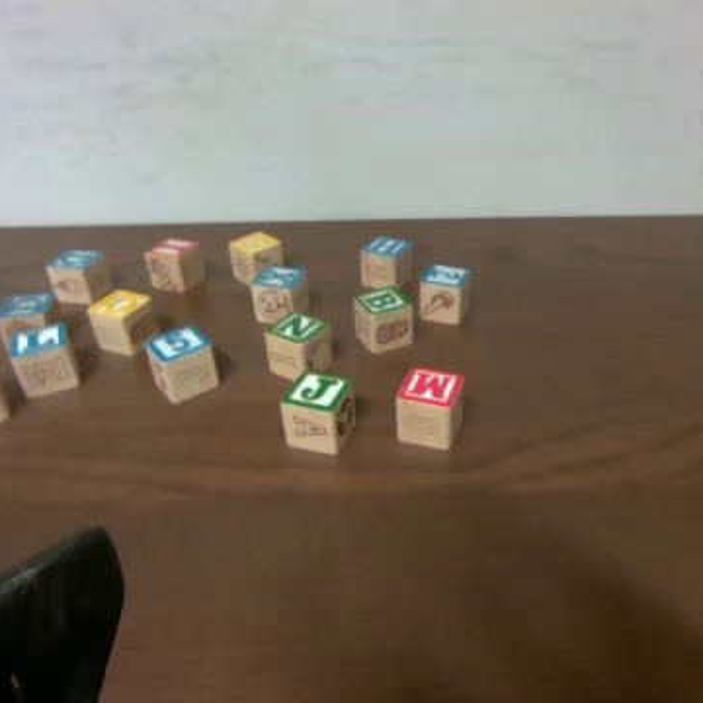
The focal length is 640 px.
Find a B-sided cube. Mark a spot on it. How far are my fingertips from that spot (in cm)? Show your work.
Where the fingertips would meet: at (426, 580), depth ≈ 9.5 cm
B-sided cube: at (319, 403), depth ≈ 32.7 cm
Forward = object depth - fingertip depth = 32.7 - 9.5 = 23.2 cm
Right of the fingertips ≈ -5.5 cm
Down from the fingertips ≈ -0.6 cm
Straight-line distance = sqrt(forward^2 + right^2 + down^2) = sqrt(23.2^2 + (-5.5)^2 + (-0.6)^2) = 23.9 cm
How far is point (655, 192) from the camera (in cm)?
61.8
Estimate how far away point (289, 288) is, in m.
0.429
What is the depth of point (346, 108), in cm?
55.8
